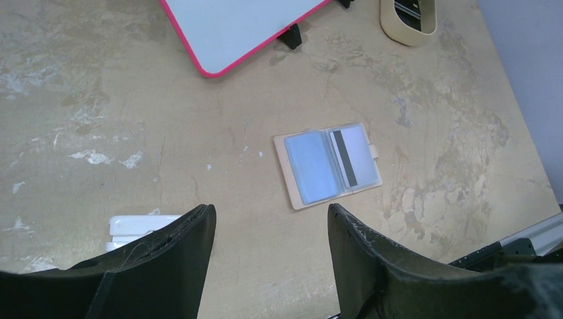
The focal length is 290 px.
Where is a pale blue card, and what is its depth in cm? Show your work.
Location: (310, 166)
Opposite edges: (303, 133), (323, 199)
Size in the image = √((323 − 303)² + (199 − 133)²) = 69 px
Actual size ≈ 9.7 cm
Distance = focal length × actual size ÷ size in the image = 290 × 9.7 ÷ 69 = 40.8 cm
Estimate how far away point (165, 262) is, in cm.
8.5
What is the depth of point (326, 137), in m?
0.423
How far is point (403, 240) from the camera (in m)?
0.437
